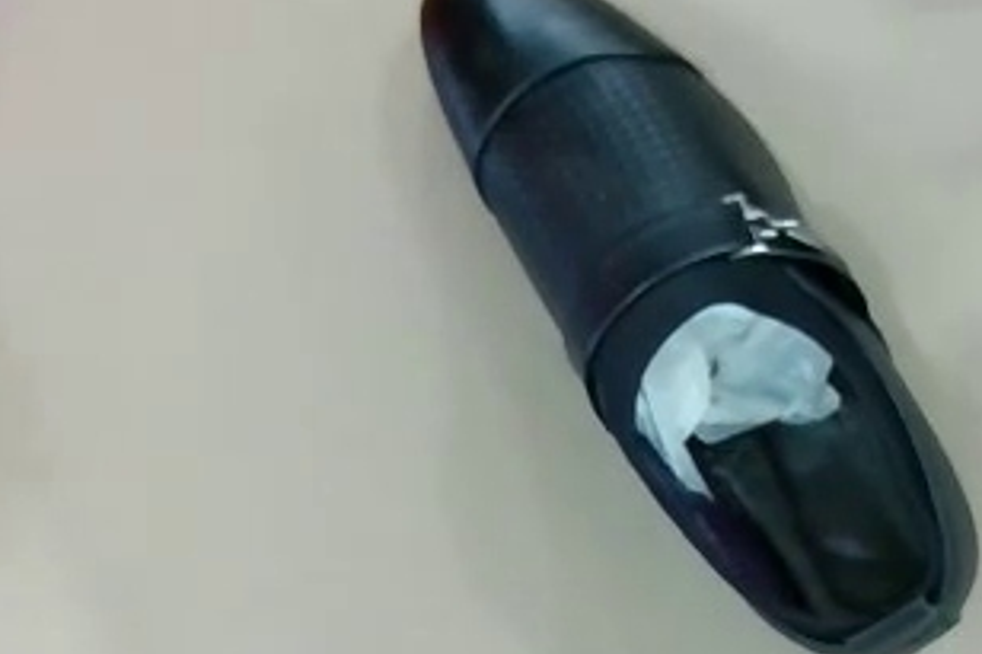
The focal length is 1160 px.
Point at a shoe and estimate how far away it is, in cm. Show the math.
Location: (645, 208)
Edge pixels: (576, 365), (815, 238)
Apparent span = sqrt((815 - 576)^2 + (365 - 238)^2) = 271 px
Real span ≈ 7.6 cm
Depth = focal length * real span / apparent span = 1160 * 7.6 / 271 = 32.5 cm
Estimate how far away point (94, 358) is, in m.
0.45
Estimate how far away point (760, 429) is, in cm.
36.1
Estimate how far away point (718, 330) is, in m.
0.31
